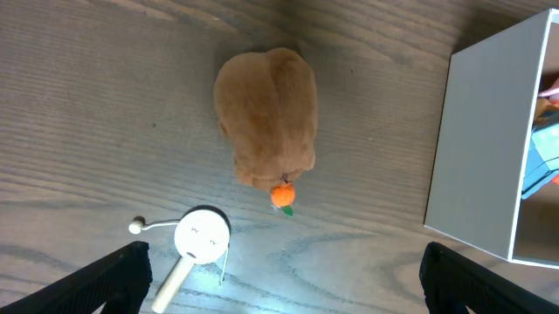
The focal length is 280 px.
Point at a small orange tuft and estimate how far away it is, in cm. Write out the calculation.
Position in the image: (284, 191)
Edge pixels: (272, 198), (295, 192)
Size in the image = √((295 - 272)² + (198 - 192)²) = 24 px
Physical size ≈ 2.0 cm
Depth = focal length · physical size / size in the image = 280 · 2.0 / 24 = 23.3 cm
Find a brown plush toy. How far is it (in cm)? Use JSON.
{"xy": [265, 90], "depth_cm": 19.6}
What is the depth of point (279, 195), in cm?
23.5
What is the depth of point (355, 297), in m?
0.29
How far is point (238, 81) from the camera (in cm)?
20.5
